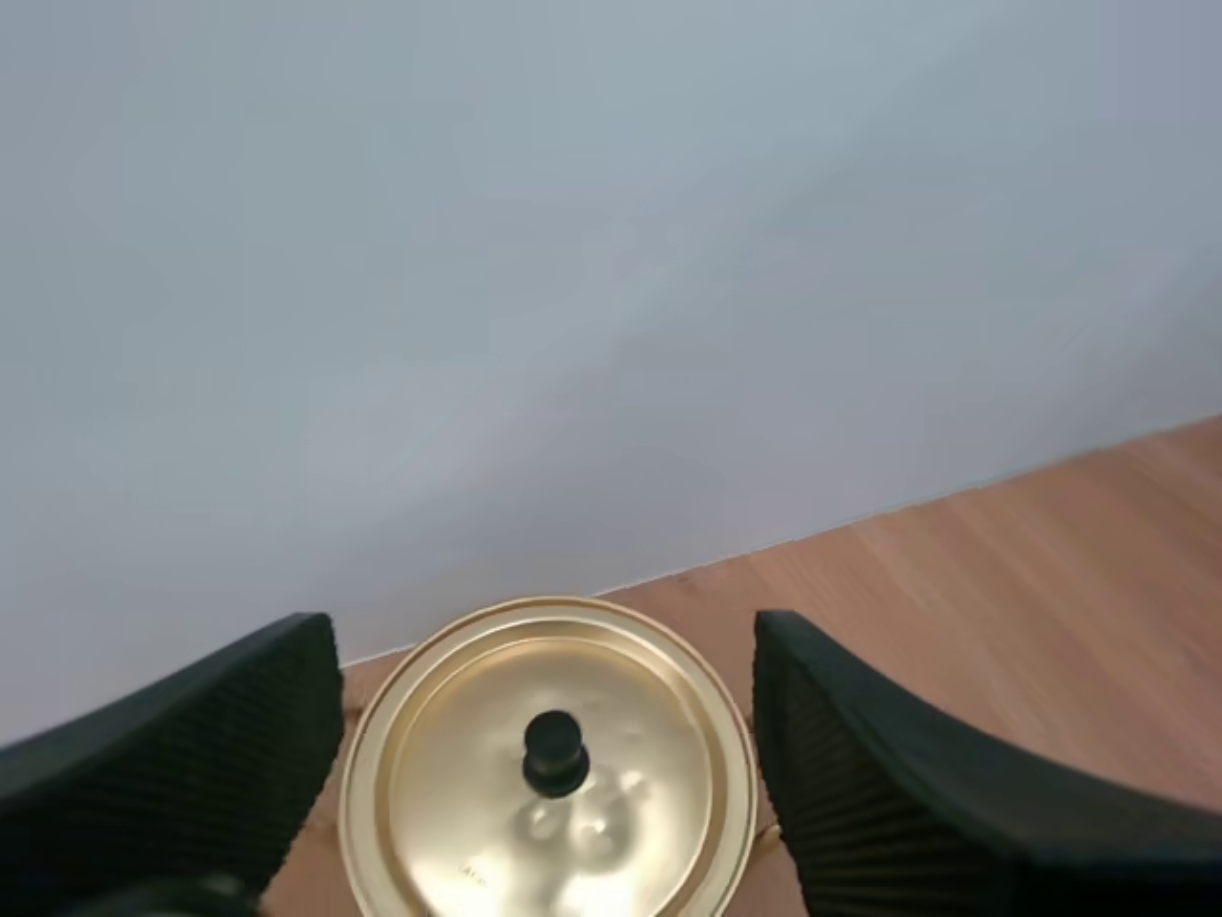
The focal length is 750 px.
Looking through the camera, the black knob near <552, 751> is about 29 centimeters away.
